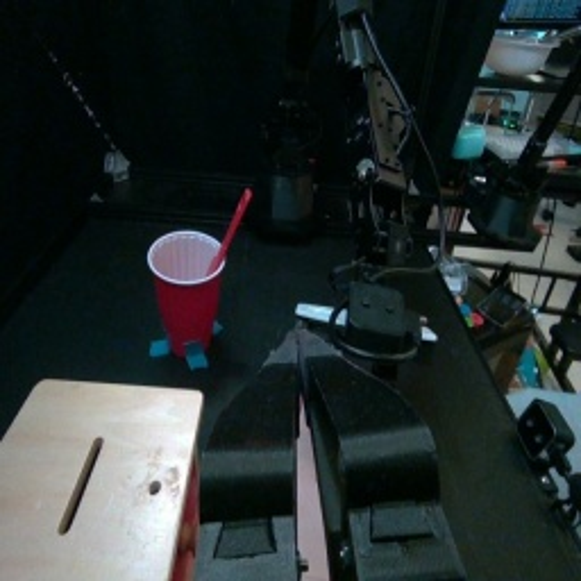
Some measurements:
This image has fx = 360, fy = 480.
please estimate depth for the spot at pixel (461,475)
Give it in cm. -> 42.8 centimeters
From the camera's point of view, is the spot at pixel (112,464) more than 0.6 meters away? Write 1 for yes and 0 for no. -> 0
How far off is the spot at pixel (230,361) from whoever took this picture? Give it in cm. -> 52.7 centimeters
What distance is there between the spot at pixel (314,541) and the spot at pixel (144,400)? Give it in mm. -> 195 millimeters
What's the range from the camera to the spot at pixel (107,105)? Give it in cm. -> 91.1 centimeters
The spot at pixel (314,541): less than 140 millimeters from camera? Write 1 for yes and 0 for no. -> 0
